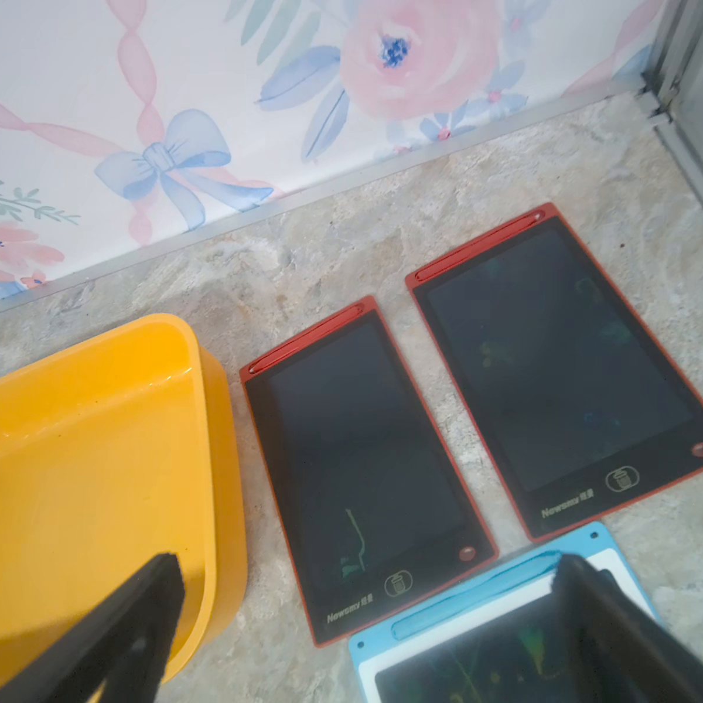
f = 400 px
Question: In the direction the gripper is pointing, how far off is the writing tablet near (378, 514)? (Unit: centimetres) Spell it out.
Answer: Fifteen centimetres

